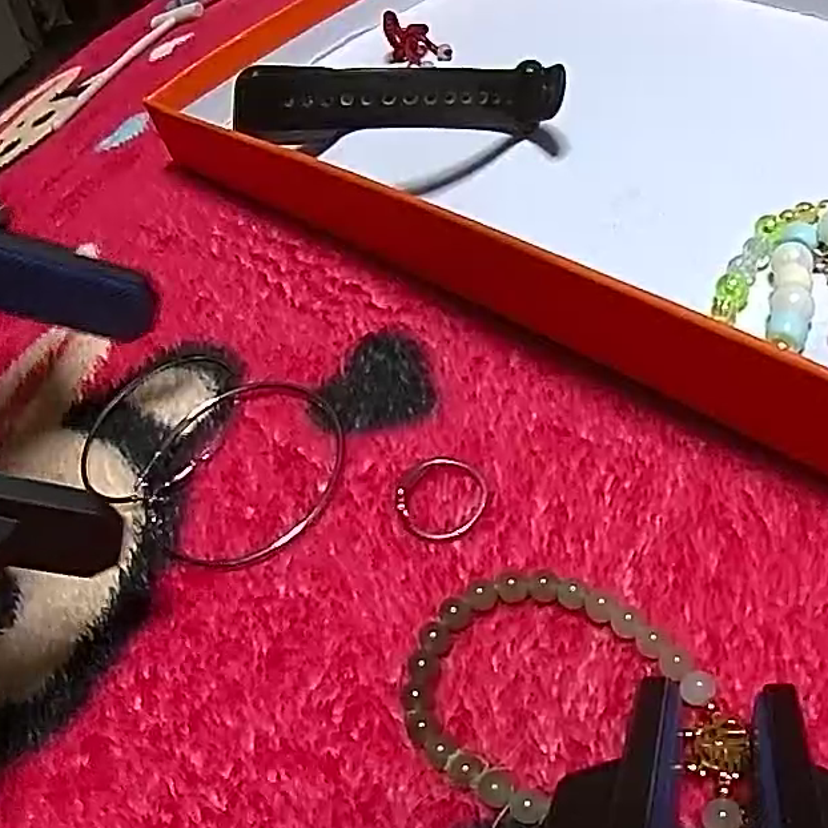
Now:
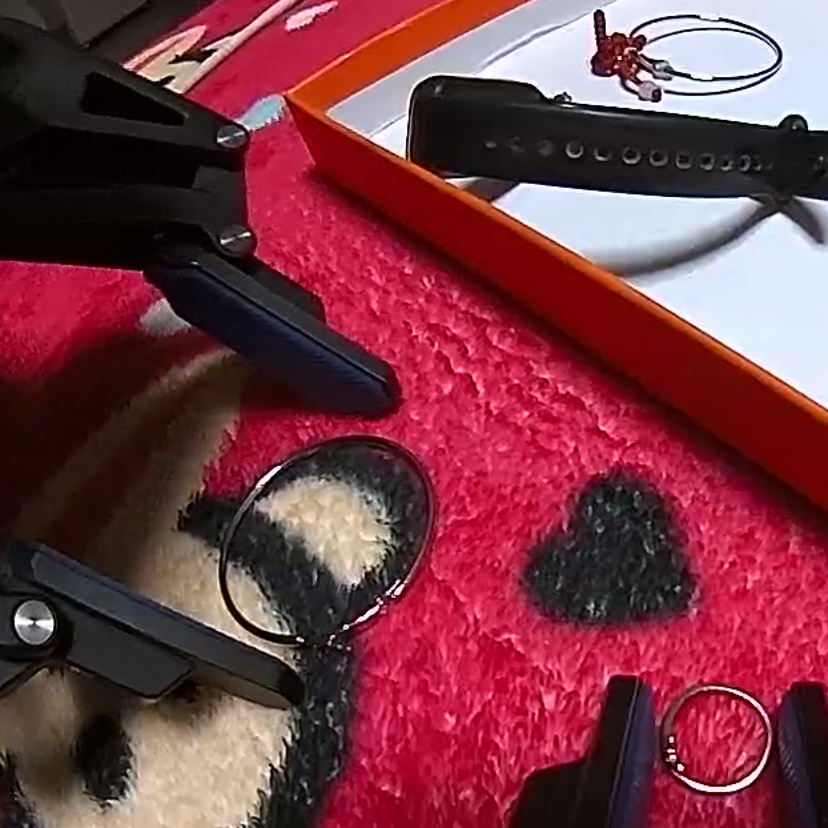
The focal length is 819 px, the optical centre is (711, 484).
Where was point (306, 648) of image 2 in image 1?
[150, 487]
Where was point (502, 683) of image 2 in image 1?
[289, 478]
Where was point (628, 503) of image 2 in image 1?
[391, 350]
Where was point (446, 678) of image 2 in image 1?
[250, 482]
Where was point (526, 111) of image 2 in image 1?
[314, 76]
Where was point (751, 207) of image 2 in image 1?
[502, 138]
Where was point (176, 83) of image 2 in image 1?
[57, 114]
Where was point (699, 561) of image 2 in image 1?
[441, 380]
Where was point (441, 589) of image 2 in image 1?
[250, 424]
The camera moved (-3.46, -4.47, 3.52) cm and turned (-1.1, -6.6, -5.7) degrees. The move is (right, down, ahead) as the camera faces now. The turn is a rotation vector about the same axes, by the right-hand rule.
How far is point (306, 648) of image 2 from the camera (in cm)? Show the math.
Match in image 1: (150, 487)
Lens distortion: too large to triangulate
Estimated depth ~ 13.4 cm
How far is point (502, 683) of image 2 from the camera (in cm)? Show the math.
Match in image 1: (289, 478)
Lens distortion: too large to triangulate
Estimated depth ~ 13.0 cm
